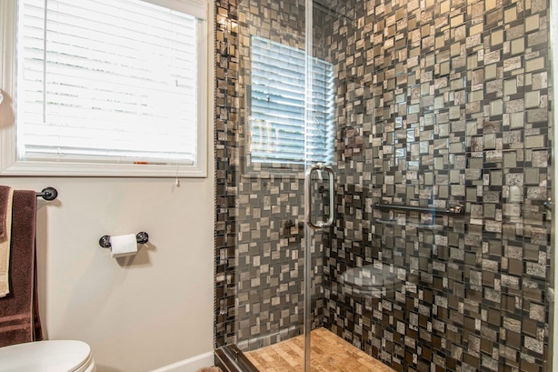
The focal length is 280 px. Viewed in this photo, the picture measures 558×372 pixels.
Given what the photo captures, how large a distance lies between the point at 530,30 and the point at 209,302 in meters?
2.18

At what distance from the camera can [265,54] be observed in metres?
1.84

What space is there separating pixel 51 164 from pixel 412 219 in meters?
1.95

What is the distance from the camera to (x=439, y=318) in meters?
1.52

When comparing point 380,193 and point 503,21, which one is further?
point 380,193

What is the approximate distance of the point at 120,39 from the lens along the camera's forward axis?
4.97 ft

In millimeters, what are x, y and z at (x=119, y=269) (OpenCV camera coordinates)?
(-876, 459, 1538)

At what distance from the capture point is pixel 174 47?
1.68 metres

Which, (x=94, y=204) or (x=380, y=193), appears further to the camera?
(x=380, y=193)

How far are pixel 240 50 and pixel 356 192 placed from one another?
124 cm

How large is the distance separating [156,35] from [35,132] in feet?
2.68

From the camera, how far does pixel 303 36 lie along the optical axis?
1804 millimetres

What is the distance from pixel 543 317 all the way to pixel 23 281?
2.20 metres

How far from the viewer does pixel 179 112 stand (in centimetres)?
171

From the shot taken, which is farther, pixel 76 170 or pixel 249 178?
pixel 249 178

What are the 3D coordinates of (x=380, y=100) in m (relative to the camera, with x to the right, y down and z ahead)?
(0.66, -0.56, 1.80)

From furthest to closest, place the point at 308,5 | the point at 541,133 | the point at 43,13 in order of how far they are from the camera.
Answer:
the point at 308,5, the point at 43,13, the point at 541,133

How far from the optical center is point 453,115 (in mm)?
1464

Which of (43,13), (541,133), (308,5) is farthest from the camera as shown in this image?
(308,5)

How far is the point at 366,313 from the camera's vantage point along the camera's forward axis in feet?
6.12

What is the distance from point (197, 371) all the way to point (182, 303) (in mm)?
439

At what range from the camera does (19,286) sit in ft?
4.04

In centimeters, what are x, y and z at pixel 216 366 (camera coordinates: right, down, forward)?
(-40, 115, 180)
